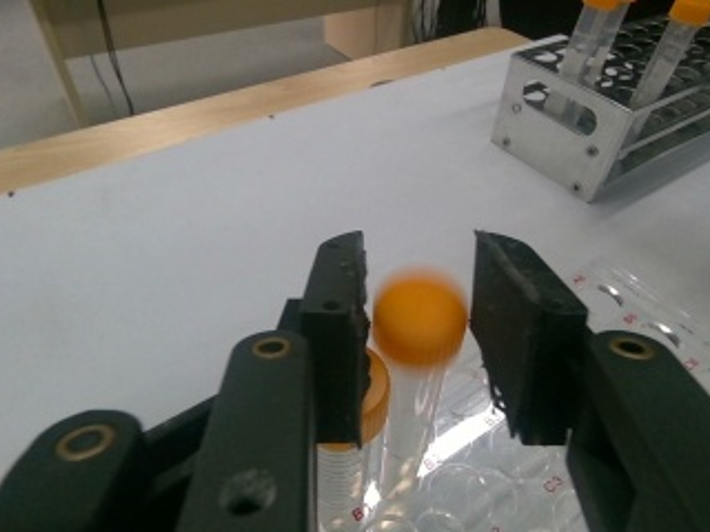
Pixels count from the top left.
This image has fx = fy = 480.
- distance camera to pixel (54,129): 67 in
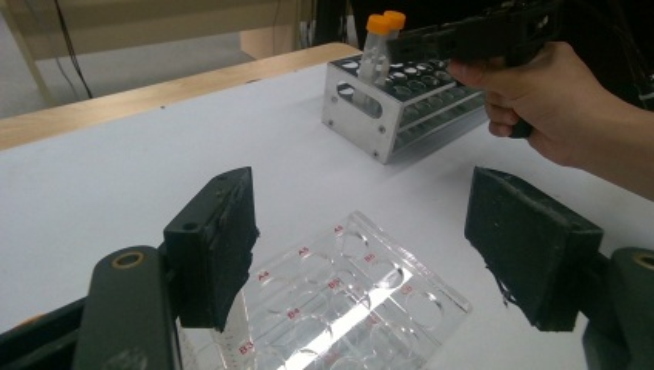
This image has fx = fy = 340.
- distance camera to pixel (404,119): 13 in
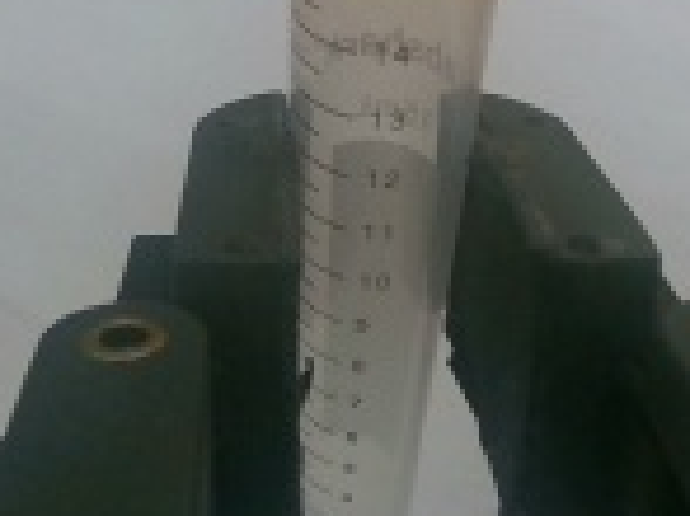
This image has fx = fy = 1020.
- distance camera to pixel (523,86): 12 in
